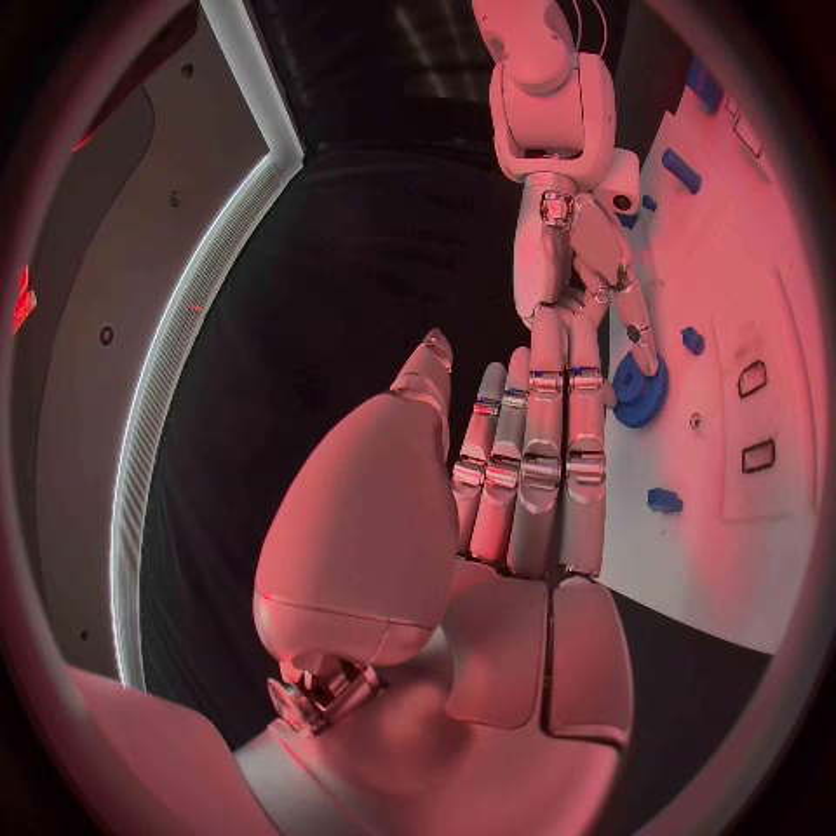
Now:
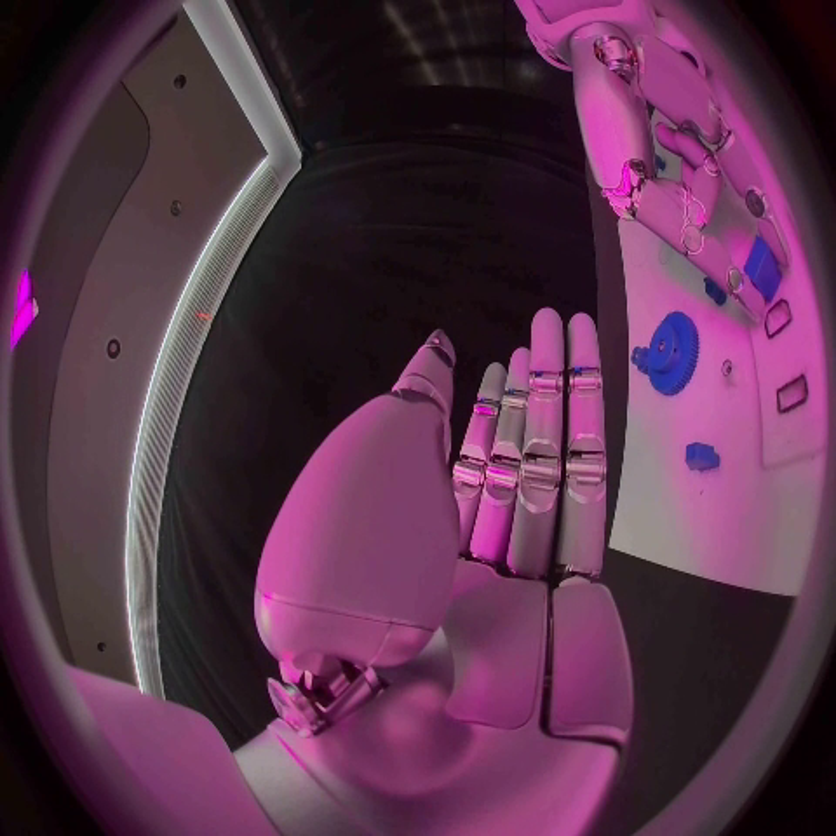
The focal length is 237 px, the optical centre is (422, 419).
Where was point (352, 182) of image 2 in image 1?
[352, 186]
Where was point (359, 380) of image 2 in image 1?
[350, 387]
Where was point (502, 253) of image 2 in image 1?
[496, 269]
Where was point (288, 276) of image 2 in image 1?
[284, 276]
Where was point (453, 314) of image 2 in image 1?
[445, 327]
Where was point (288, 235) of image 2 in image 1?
[286, 235]
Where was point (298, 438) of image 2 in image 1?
[288, 439]
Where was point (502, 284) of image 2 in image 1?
[494, 301]
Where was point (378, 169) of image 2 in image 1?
[379, 175]
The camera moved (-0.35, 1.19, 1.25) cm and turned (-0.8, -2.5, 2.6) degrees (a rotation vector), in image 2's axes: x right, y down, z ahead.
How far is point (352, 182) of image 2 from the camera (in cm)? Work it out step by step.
Same point in image 1: (352, 186)
Lens distortion: too large to triangulate
Depth by eye ≈ 81.3 cm
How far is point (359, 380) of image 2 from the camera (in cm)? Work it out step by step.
Same point in image 1: (350, 387)
Lens distortion: small
With the camera's turn undone = (350, 387) rotated by (0.8, 2.5, -2.6) degrees = (360, 387)
Parallax in y = 387 − 380 = 7 px, too small to triangulate
Depth by eye ≈ 60.7 cm
